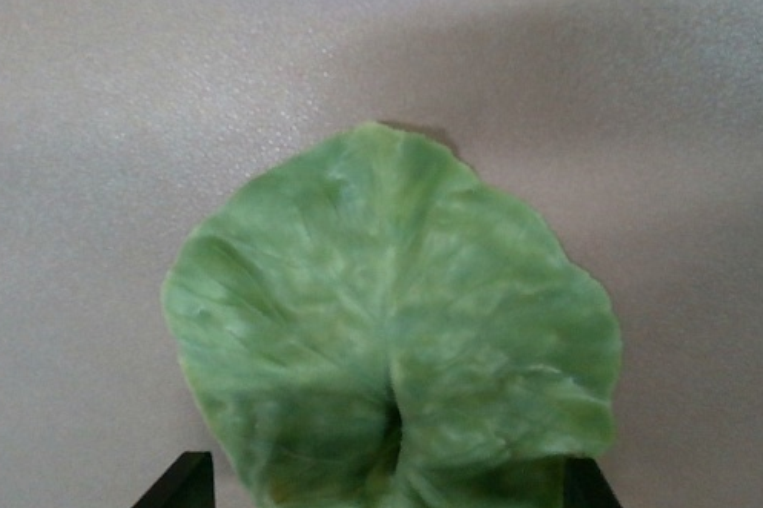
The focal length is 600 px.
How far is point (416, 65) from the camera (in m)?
0.134
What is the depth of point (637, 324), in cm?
14.5
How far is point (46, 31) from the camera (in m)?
0.138
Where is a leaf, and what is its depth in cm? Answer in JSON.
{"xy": [393, 379], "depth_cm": 14.4}
